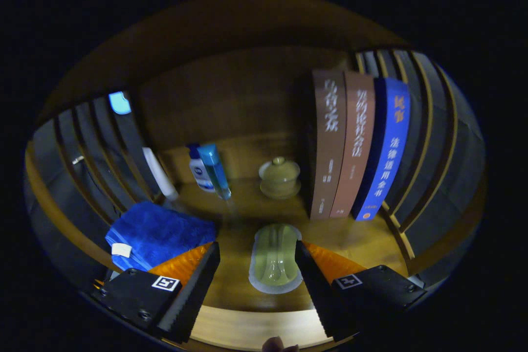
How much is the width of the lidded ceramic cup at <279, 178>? Somewhere near 7.2 centimetres.
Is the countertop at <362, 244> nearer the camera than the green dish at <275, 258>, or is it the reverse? The green dish, it seems.
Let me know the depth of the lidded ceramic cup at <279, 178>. About 29.3 centimetres from the camera.
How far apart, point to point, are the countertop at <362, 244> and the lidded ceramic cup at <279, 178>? Straight line: 20.1 centimetres.
